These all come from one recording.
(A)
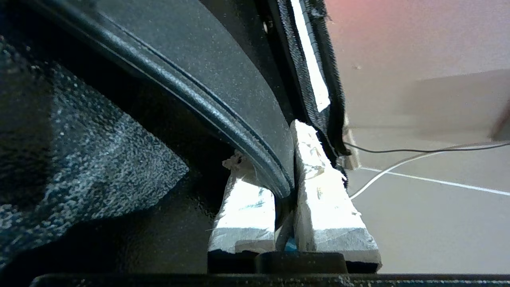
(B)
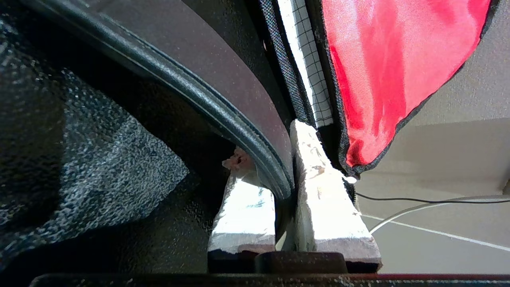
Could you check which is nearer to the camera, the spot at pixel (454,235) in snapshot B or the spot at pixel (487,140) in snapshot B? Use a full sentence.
Comparing the spot at pixel (454,235) in snapshot B and the spot at pixel (487,140) in snapshot B, the smaller distance from the camera belongs to the spot at pixel (487,140) in snapshot B.
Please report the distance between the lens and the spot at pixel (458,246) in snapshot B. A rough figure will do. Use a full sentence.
From the lens, the spot at pixel (458,246) in snapshot B is about 55cm away.
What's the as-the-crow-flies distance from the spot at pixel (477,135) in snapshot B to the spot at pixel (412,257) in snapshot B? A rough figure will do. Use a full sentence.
The 3D distance between the spot at pixel (477,135) in snapshot B and the spot at pixel (412,257) in snapshot B comes to 35cm.
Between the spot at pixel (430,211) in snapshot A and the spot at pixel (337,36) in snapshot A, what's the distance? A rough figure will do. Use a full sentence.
The distance separating the spot at pixel (430,211) in snapshot A and the spot at pixel (337,36) in snapshot A is roughly 50cm.
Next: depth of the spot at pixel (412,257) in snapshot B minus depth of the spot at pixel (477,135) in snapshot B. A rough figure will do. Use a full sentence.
The additional distance from the camera to the spot at pixel (412,257) in snapshot B, beyond the spot at pixel (477,135) in snapshot B, is 21cm.
